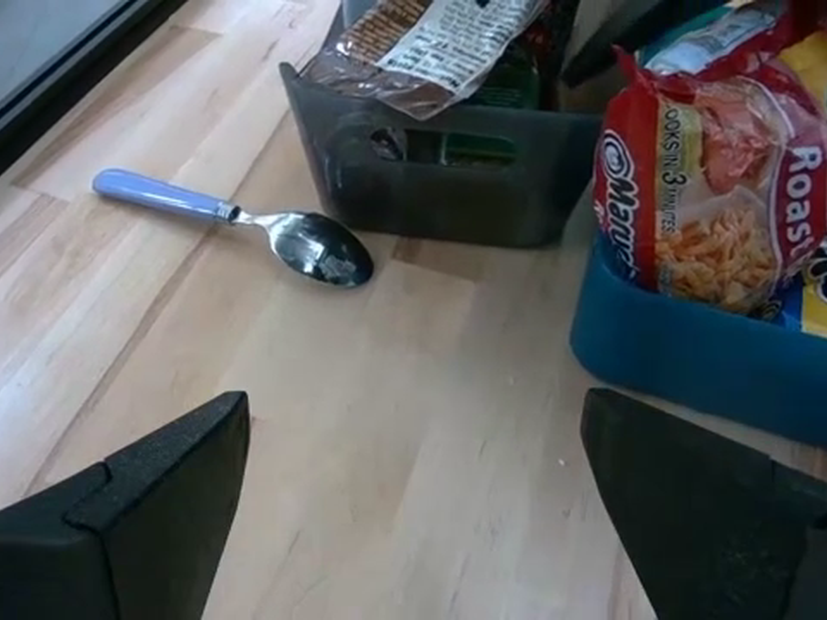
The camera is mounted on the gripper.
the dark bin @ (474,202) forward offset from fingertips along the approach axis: 6 inches
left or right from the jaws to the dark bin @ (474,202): right
